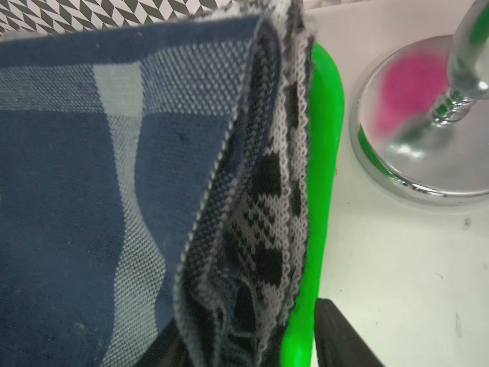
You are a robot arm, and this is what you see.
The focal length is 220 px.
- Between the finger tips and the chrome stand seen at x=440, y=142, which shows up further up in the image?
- The chrome stand seen at x=440, y=142
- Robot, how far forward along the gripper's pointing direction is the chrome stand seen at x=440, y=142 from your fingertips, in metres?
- 0.124 metres
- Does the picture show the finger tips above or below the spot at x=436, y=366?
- Above
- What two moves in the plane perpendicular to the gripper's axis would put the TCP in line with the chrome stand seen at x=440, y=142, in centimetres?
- Right 17.8 centimetres; up 3.0 centimetres
